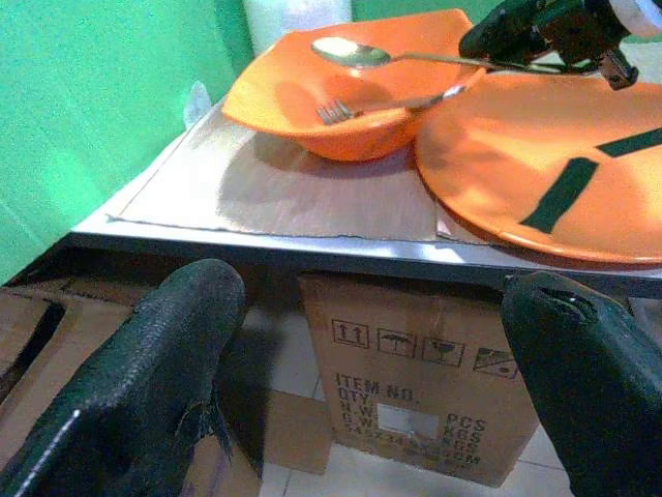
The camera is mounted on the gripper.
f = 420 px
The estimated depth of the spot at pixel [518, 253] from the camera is 24.7 cm.
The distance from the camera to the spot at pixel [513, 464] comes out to 69.8 cm.
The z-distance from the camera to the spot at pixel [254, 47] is 44.2 cm.
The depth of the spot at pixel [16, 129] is 26.7 cm.
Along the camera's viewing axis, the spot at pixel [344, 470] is 81.4 cm out.
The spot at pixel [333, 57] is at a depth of 32.7 cm.
